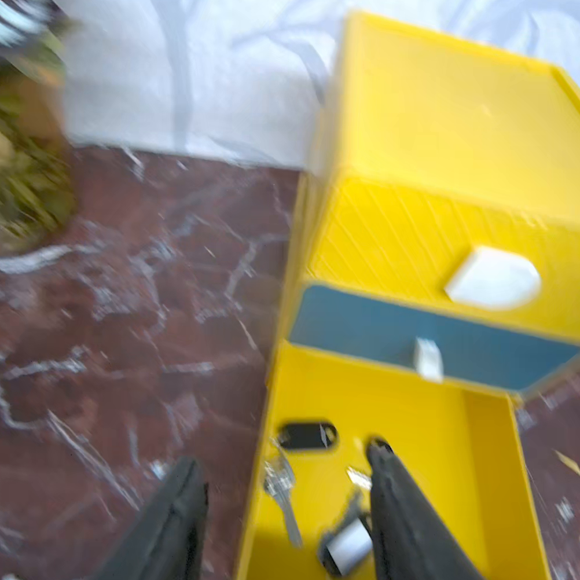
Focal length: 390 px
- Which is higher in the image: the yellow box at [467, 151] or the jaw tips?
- the yellow box at [467, 151]
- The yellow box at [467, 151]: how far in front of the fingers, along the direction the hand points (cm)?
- 14.6 cm
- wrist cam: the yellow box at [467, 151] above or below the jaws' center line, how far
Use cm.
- up 4.0 cm
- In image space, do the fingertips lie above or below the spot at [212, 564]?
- above
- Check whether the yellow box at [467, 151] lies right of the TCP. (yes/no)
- yes
